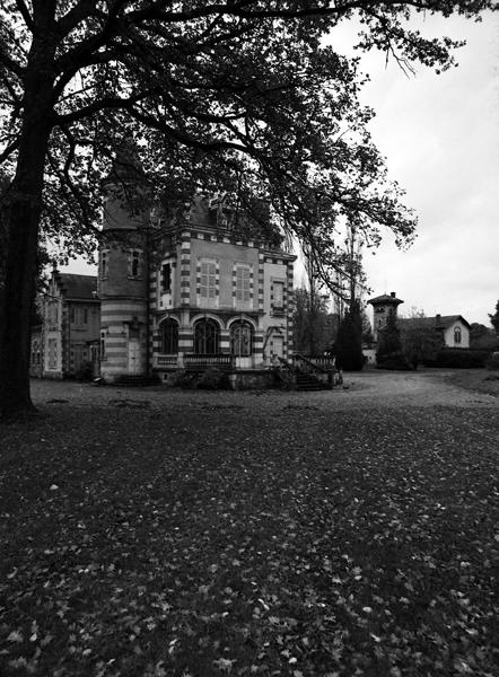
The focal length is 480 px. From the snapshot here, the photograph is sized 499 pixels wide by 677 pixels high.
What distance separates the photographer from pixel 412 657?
152 inches

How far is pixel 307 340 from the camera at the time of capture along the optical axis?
5828 cm

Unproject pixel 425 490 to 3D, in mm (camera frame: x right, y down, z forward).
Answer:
(2758, 2385, 7598)

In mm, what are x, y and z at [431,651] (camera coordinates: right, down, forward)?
(1473, 2531, 3908)

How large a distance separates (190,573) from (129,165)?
13.9 m

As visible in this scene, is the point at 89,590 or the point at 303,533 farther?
the point at 303,533

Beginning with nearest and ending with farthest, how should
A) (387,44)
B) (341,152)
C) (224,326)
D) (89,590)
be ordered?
(89,590), (387,44), (341,152), (224,326)

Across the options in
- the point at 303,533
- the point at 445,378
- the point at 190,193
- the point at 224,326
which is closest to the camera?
the point at 303,533

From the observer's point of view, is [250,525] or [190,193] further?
[190,193]

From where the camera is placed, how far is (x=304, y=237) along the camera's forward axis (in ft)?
44.2

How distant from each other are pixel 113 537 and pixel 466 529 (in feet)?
14.6

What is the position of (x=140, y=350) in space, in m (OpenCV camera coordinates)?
(-7.06, 0.77, 31.36)

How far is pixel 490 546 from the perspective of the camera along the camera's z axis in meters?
5.66

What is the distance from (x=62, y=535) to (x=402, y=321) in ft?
240

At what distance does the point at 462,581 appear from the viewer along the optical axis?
4.92m

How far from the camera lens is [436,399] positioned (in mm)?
20797

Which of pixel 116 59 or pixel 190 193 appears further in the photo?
pixel 190 193

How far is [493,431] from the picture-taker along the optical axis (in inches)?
486

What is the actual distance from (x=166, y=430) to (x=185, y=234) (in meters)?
19.6

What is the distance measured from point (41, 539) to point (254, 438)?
5.64 m

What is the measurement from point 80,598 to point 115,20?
10399 mm

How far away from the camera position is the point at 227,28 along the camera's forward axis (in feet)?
38.4

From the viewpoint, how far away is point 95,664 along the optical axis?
3818 mm
